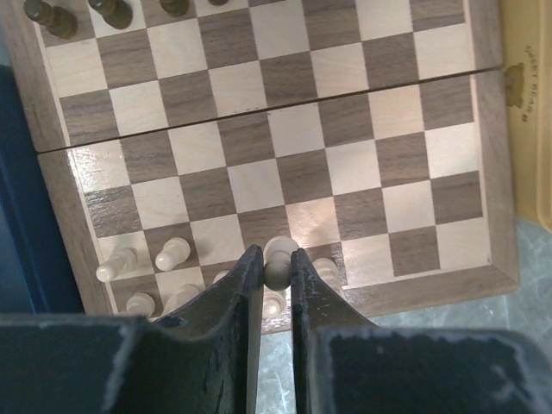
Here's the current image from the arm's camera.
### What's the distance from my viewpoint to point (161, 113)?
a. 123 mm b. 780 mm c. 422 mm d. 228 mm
d.

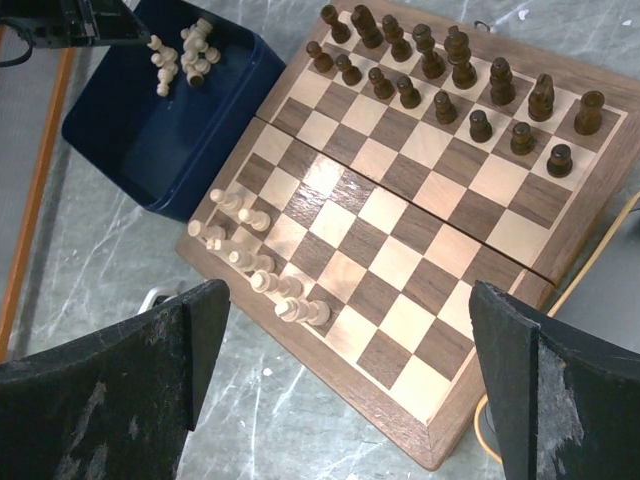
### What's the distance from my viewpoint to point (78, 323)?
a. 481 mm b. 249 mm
a.

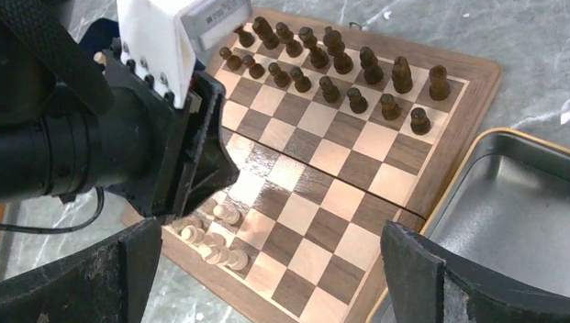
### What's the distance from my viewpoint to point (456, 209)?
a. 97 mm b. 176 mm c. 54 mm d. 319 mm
d.

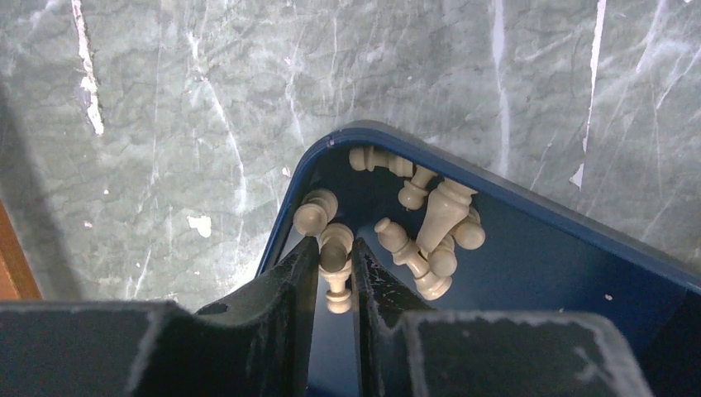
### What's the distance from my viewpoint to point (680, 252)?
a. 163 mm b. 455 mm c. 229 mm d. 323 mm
a.

